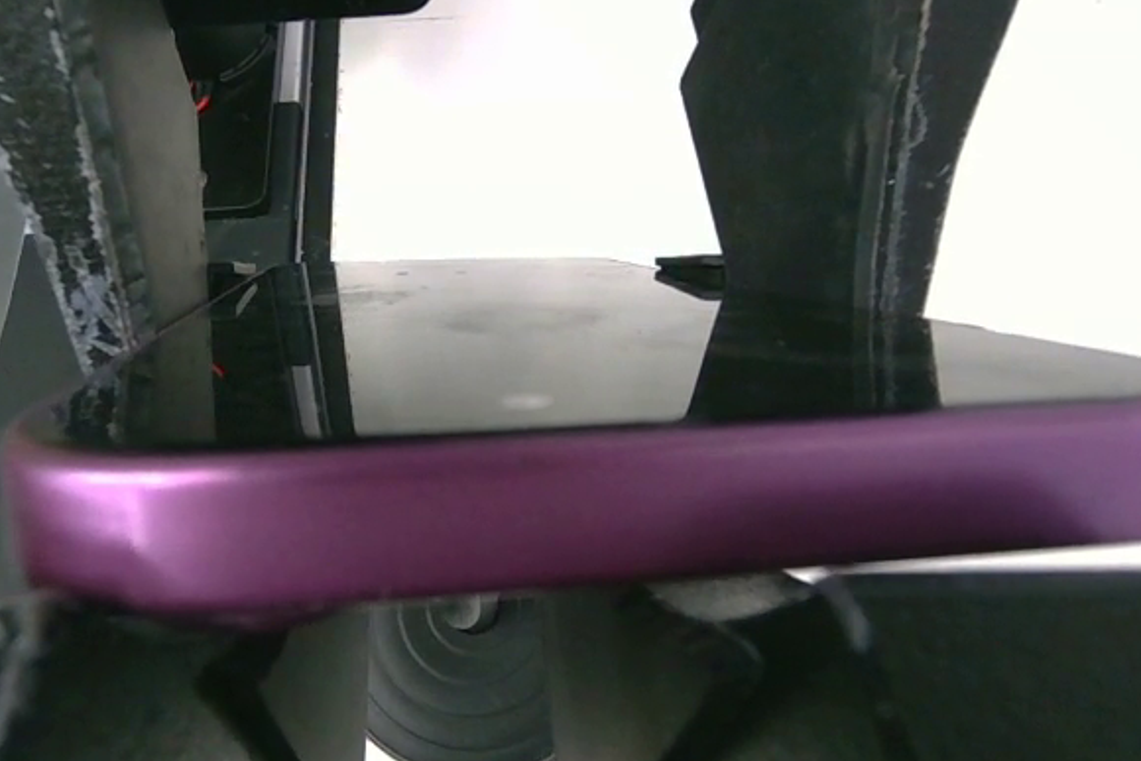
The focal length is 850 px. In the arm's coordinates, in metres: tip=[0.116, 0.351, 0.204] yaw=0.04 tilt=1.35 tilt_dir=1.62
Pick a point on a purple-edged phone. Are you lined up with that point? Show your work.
Purple-edged phone: at (445, 492)
Spot straight below the gripper: (488, 592)
Gap right in the image ≈ 0.005 m, after correcting for the viewing angle (in raw pixels, the point is left of the landing spot)
Gap up in the image ≈ -0.035 m, after correcting for the viewing angle (in raw pixels, the point is above the landing spot)
Image right, in the arm's axes = (cos(yaw), sin(yaw)) = (cos(0.04), sin(0.04)) = (0.999, 0.040)
Image up, in the arm's axes = (-sin(yaw), cos(yaw)) = (-0.040, 0.999)
Move = gap right × image right + gap up × image up = 0.005 × (0.999, 0.040) + (-0.035) × (-0.040, 0.999) = (0.006, -0.035) m
Goal = tip + move = (0.116, 0.351) + (0.006, -0.035) = (0.122, 0.316) m
Distance to move = √(0.006² + (-0.035)²) = 0.036 m
Lined up (within 0.02 m)? 0.036 ≥ 0.02, so no
